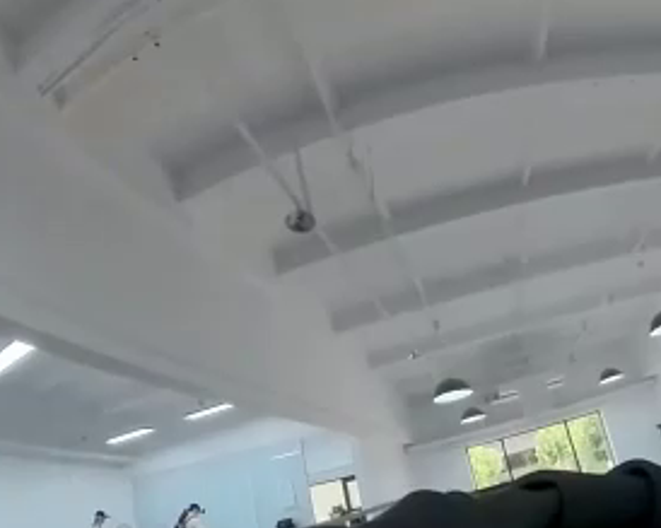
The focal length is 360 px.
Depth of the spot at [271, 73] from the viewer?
It's 98.2 inches away.
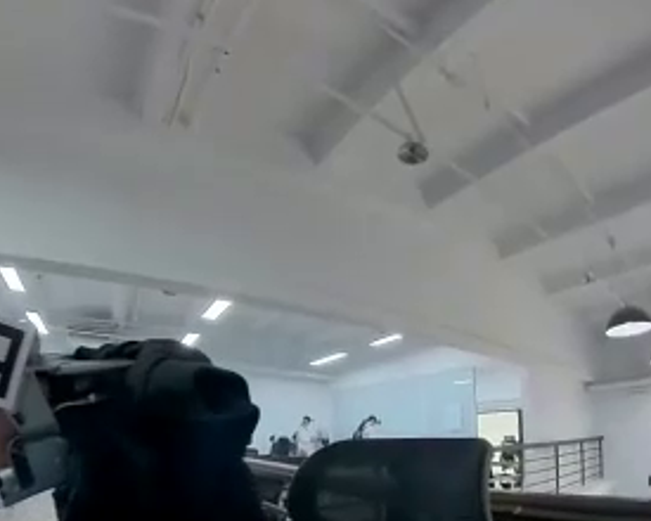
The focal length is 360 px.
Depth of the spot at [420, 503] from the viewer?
It's 11.4 inches away.
